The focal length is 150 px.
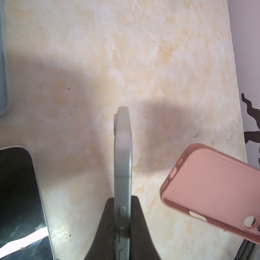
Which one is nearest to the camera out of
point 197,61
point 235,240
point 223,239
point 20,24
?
point 20,24

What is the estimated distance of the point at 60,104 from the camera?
0.132 metres

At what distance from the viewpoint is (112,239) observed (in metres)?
0.065

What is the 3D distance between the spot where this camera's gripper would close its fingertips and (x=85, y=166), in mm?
65

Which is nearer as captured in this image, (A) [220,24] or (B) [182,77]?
(B) [182,77]

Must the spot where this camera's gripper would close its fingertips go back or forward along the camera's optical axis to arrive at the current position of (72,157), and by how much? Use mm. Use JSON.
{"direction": "forward", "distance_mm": 43}

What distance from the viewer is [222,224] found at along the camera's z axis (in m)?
0.178

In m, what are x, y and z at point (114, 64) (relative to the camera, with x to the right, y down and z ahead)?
(-0.019, -0.074, 0.173)

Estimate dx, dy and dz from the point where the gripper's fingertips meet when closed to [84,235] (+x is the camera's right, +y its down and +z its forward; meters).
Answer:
(-0.038, 0.050, 0.049)

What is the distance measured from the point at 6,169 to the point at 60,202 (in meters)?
0.054

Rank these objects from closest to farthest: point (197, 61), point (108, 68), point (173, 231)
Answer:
point (108, 68) < point (173, 231) < point (197, 61)

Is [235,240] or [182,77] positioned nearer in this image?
[182,77]

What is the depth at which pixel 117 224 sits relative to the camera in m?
0.069

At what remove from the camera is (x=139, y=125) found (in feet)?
0.640

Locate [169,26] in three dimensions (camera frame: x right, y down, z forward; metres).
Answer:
(0.067, -0.166, 0.245)

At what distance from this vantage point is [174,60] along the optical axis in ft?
0.821

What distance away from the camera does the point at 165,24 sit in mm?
238

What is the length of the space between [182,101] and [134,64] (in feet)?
0.374

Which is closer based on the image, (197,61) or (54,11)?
(54,11)

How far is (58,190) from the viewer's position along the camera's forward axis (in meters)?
0.130

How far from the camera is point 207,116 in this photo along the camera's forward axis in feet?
1.033

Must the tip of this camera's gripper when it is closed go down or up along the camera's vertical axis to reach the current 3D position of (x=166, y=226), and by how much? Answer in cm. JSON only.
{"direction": "down", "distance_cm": 8.4}

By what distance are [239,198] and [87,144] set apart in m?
0.171

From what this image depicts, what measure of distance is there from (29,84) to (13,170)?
0.066 meters

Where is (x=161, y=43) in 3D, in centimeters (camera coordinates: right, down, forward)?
(5.0, -12.9, 23.0)

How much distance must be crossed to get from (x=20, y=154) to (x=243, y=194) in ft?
0.714

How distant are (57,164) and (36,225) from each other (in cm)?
4.5
